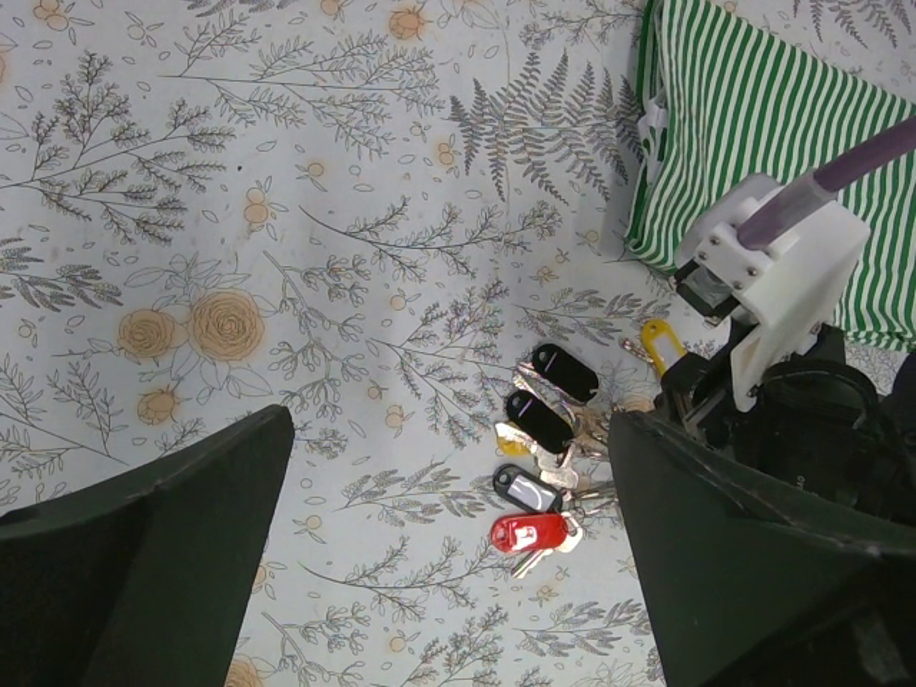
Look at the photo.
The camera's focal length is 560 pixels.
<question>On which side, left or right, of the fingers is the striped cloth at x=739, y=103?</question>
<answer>right</answer>
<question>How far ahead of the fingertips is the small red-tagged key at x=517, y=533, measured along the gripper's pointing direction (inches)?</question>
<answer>about 2.0 inches</answer>
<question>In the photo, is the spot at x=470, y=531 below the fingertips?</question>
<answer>yes</answer>
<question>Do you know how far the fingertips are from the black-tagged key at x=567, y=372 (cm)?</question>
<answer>about 21.5 centimetres</answer>
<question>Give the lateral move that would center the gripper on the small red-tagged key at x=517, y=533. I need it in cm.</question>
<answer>3.8 centimetres to the right</answer>
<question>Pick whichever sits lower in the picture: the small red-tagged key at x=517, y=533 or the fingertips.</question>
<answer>the small red-tagged key at x=517, y=533</answer>
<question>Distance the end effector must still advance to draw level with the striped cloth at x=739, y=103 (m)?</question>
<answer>about 0.294 metres</answer>
